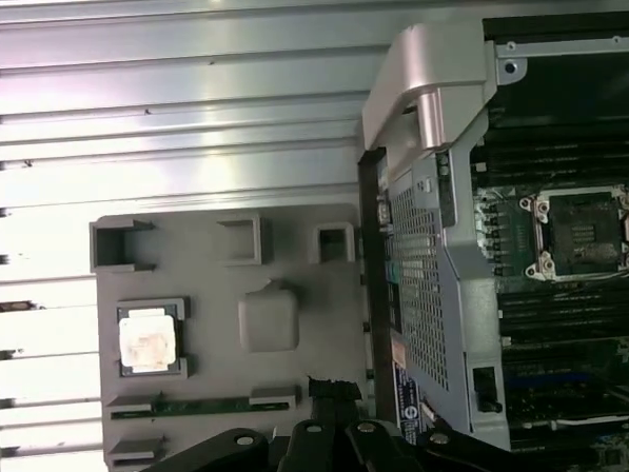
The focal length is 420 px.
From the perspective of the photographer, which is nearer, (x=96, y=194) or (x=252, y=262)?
(x=252, y=262)

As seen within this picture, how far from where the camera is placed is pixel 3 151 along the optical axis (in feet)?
1.135

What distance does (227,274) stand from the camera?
1.122ft

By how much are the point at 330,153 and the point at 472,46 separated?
17.7cm

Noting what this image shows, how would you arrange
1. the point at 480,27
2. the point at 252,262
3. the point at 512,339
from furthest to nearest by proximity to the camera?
the point at 512,339 → the point at 252,262 → the point at 480,27

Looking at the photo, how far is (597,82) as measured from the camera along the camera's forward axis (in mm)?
253

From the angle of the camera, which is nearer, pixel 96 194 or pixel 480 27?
pixel 480 27

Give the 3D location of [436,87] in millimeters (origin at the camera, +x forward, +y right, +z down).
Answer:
(194, 56, -69)

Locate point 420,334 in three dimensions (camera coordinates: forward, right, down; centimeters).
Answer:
(25.3, 6.4, 6.0)

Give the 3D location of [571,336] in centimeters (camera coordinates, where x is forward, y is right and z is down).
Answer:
(33.9, 20.9, 8.2)

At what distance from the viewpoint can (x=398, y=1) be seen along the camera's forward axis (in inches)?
14.46

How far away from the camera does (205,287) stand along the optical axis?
341 mm

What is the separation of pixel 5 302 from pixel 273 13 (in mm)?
336

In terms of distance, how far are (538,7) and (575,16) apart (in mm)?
224

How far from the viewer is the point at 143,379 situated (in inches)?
13.16

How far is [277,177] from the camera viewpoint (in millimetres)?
354

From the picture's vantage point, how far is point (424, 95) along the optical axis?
0.199 metres

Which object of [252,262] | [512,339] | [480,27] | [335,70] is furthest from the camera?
[335,70]

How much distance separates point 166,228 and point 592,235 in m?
0.350

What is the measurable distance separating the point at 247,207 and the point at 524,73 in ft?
0.742

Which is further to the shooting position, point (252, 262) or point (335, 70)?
point (335, 70)

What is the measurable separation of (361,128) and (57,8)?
28.4cm

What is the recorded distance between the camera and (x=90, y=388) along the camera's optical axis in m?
0.340
